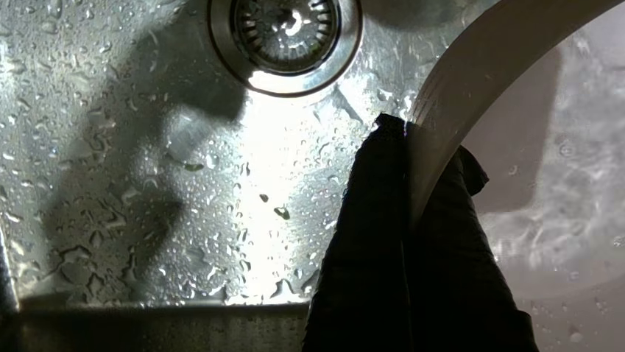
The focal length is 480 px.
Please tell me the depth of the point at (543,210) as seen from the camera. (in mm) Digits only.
176
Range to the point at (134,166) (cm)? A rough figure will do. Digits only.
42
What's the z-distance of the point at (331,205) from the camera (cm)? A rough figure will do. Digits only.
44
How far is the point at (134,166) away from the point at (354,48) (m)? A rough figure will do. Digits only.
0.21
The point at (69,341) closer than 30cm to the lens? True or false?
false
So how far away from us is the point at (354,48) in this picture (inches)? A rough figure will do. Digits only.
15
